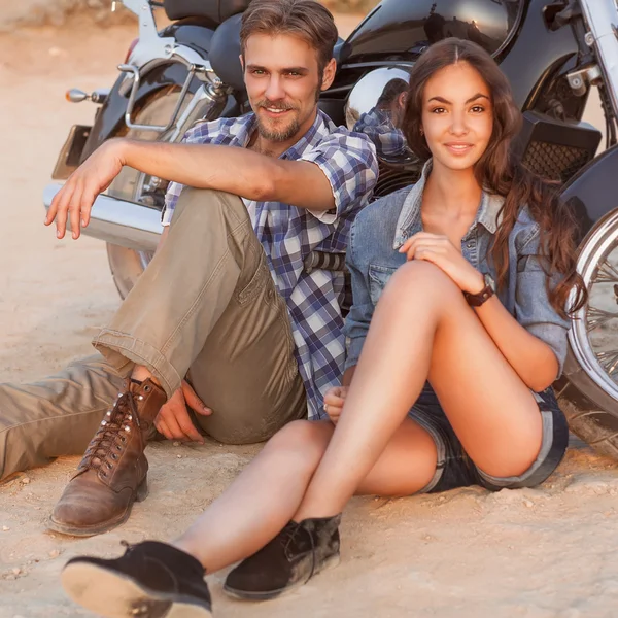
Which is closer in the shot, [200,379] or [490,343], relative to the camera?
[490,343]

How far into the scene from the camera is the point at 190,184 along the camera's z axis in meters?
4.25

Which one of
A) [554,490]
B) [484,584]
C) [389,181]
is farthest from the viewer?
[389,181]

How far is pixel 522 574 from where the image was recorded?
361 cm

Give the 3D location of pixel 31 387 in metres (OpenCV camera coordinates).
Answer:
(-0.70, 0.20, 5.02)

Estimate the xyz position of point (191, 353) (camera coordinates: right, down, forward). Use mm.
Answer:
(-246, 94, 4156)

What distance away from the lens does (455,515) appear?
4121mm

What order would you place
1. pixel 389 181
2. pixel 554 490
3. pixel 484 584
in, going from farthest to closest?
pixel 389 181, pixel 554 490, pixel 484 584

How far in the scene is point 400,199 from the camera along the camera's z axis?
448 centimetres

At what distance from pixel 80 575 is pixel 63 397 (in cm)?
200

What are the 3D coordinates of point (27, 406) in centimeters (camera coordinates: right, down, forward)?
(-69, 24, 488)

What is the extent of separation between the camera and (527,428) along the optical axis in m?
3.79

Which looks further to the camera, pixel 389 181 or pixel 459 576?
pixel 389 181

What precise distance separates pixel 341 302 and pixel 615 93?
90 cm

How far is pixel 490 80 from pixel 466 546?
0.95m

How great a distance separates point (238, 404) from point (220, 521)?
1363 mm

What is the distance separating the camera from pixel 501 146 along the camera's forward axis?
412 cm

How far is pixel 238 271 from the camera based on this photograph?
4320 millimetres

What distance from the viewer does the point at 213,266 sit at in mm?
4199

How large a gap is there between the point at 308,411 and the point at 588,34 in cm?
118

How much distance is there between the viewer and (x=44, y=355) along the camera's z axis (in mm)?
7141

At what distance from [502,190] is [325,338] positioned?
0.92m
